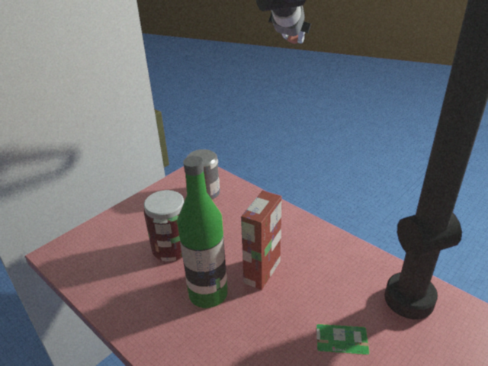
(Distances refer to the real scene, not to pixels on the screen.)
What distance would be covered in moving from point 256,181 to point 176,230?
5.222 feet

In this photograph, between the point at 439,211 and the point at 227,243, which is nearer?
the point at 439,211

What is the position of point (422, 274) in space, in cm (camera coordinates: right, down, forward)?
(29.9, 15.4, 74.2)

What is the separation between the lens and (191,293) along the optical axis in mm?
815

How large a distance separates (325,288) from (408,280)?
15.7 cm

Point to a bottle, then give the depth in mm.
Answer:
(201, 240), 720 mm

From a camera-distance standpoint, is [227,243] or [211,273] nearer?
[211,273]

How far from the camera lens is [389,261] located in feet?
2.961

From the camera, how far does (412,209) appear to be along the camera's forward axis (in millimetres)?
2211

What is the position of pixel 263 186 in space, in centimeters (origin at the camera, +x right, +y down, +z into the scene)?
(10.6, 1.9, 240.6)

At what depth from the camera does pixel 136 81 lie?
4.049 ft

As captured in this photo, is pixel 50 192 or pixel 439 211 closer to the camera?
pixel 439 211

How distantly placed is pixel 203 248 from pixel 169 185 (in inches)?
17.32

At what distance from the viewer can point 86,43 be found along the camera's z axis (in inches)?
42.65

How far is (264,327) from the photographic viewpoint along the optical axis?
782mm

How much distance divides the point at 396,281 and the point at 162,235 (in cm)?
45.3

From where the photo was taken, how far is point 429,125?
290.1 centimetres

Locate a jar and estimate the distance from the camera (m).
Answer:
[164, 224], 0.854 m

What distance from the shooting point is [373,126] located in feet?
9.566
